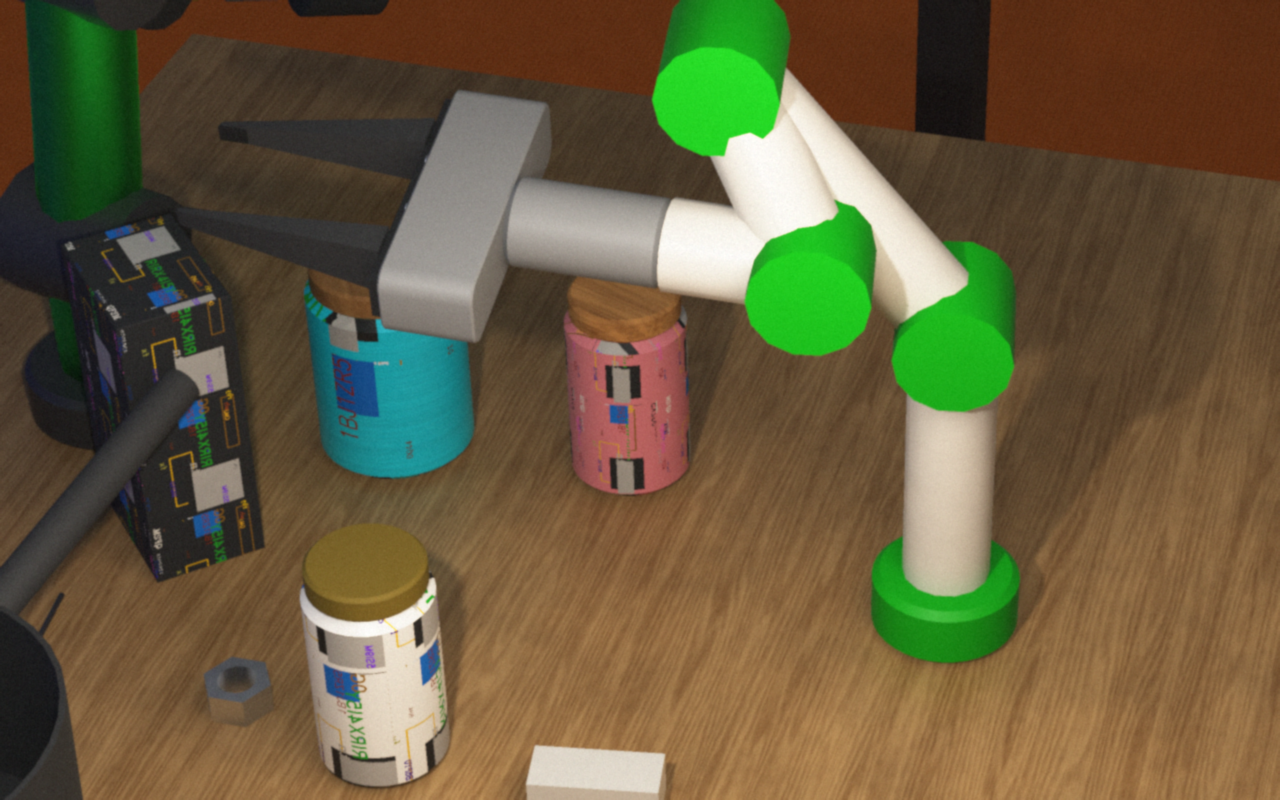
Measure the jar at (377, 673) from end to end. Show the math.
Actual size: about 13.3 cm
Opposite edges: (359, 524), (391, 785)
Apparent size = sqrt((391 - 359)^2 + (785 - 524)^2) = 263 px
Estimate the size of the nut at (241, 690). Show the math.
Actual size: about 3.2 cm
Opposite edges: (207, 697), (270, 686)
Apparent size = sqrt((270 - 207)^2 + (697 - 686)^2) = 64 px
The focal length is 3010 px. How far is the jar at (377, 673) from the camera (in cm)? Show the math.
Distance = focal length * actual size / apparent size = 3010 * 13.3 / 263 = 152.2 cm
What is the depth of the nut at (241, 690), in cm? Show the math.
Distance = focal length * actual size / apparent size = 3010 * 3.2 / 64 = 150.5 cm
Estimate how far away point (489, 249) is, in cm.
140.8
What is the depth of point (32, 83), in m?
1.640
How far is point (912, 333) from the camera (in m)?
1.443
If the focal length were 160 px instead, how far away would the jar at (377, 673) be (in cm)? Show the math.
Distance = focal length * actual size / apparent size = 160 * 13.3 / 263 = 8.1 cm
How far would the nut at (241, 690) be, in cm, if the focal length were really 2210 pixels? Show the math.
Distance = focal length * actual size / apparent size = 2210 * 3.2 / 64 = 110.5 cm
